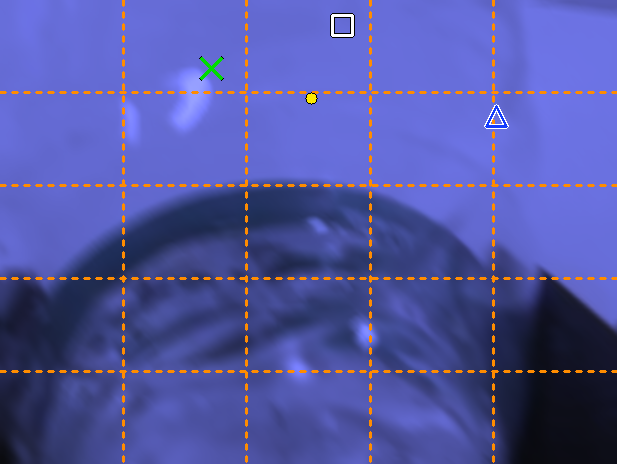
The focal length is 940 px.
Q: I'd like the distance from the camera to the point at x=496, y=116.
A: approx. 29.3 cm
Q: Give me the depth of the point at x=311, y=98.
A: approx. 31.3 cm
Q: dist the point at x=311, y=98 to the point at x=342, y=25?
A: approx. 5.1 cm
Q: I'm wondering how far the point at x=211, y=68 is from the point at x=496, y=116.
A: approx. 10.6 cm
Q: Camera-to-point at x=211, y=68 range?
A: approx. 33.6 cm
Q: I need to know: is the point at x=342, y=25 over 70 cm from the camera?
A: nope
